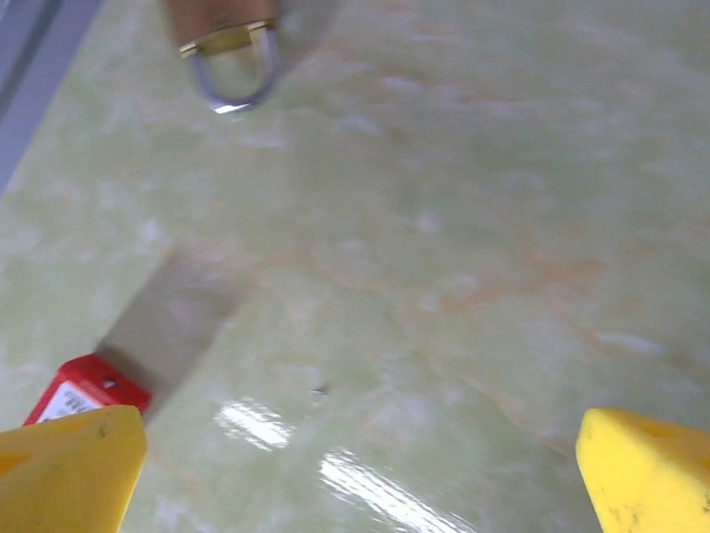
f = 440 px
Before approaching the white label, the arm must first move 131 millimetres left and 75 millimetres down.
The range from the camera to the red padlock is 194 millimetres.
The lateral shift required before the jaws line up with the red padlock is 123 millimetres left.
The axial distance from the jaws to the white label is 68 millimetres.
